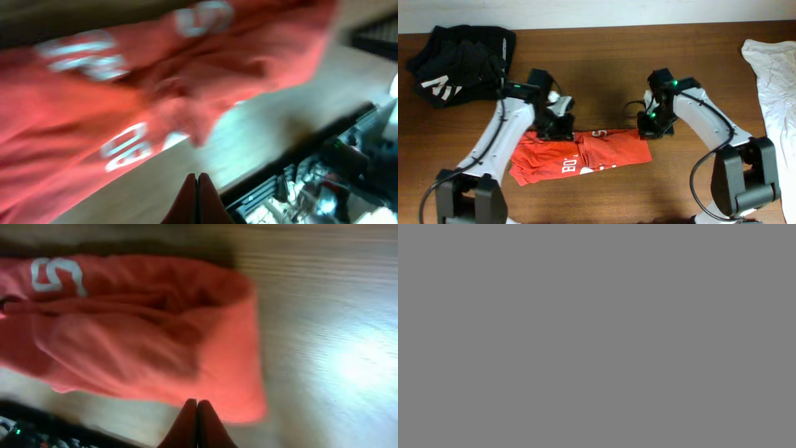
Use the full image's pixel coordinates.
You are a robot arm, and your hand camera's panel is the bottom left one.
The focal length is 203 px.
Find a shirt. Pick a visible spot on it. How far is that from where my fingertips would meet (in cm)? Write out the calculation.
Where the fingertips would meet: pixel (196, 409), depth ≈ 9.5 cm
Shirt: pixel (143, 330), depth ≈ 12.6 cm
Forward = object depth - fingertip depth = 12.6 - 9.5 = 3.1 cm
Right of the fingertips ≈ -3.4 cm
Down from the fingertips ≈ -3.8 cm
Distance = √(forward² + right² + down²) = √(3.1² + (-3.4)² + (-3.8)²) = 6.0 cm
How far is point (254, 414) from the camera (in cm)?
16.3
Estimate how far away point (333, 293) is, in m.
0.118
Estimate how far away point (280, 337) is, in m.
0.144
